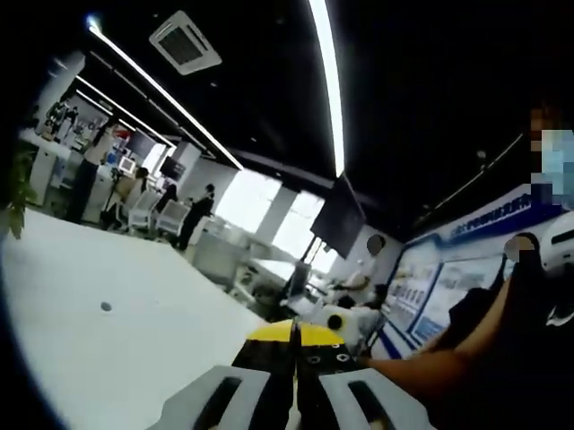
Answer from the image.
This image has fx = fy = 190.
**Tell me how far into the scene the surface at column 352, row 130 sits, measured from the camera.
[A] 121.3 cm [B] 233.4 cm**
B

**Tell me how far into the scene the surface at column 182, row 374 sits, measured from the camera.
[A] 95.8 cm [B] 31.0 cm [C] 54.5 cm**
B

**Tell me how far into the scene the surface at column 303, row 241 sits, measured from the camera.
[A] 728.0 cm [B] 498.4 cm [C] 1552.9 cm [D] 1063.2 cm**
B

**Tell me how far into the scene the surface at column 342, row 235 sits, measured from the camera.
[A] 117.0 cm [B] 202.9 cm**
A

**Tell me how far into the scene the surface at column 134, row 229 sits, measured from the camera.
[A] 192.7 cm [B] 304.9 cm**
A

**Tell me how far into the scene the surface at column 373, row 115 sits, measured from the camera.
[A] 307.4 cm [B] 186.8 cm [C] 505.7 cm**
B

